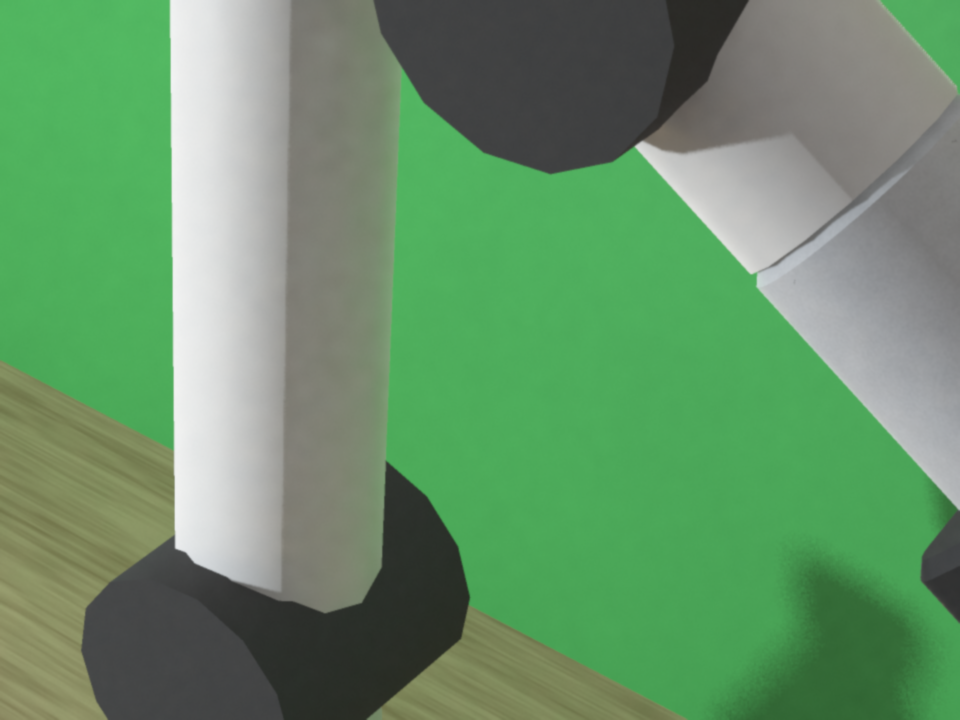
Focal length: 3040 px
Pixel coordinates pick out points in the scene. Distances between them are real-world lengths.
**What's the length of the vector from the spot at pixel (x=335, y=217) to the spot at pixel (x=689, y=194)?**
The spot at pixel (x=689, y=194) lies at a distance from the spot at pixel (x=335, y=217) of about 5.7 in.

**Please report the distance between the lens and the spot at pixel (x=169, y=153).**
Seen from the camera, the spot at pixel (x=169, y=153) lies at a depth of 47.1 in.

**Which is the closer of the two, the spot at pixel (x=215, y=183) or the spot at pixel (x=689, y=194)?**
Weighing the spot at pixel (x=215, y=183) against the spot at pixel (x=689, y=194) for camera distance, the nearer is the spot at pixel (x=689, y=194).

**Guess how far the spot at pixel (x=371, y=335) is from the lens.**
The spot at pixel (x=371, y=335) is at a depth of 30.5 in.

**I want to know how far the spot at pixel (x=169, y=153) is from the spot at pixel (x=215, y=183).**
From the spot at pixel (x=169, y=153) to the spot at pixel (x=215, y=183) it is 18.1 in.

**The spot at pixel (x=452, y=337): how much farther than the spot at pixel (x=901, y=232)?**
The front-to-back separation from the spot at pixel (x=901, y=232) back to the spot at pixel (x=452, y=337) is 20.7 in.

